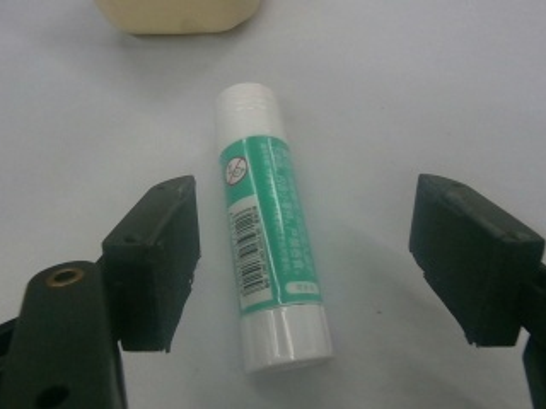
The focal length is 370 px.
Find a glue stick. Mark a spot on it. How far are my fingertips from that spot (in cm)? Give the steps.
Where the fingertips would meet: at (308, 233), depth ≈ 11.2 cm
Glue stick: at (284, 322), depth ≈ 9.6 cm
Forward = object depth - fingertip depth = 9.6 - 11.2 = -1.6 cm
Right of the fingertips ≈ -0.8 cm
Down from the fingertips ≈ 2.2 cm
Total distance = √(forward² + right² + down²) = √((-1.6)² + (-0.8)² + 2.2²) = 2.8 cm
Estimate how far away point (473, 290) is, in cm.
7.6
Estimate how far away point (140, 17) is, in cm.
17.3
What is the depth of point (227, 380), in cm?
11.3
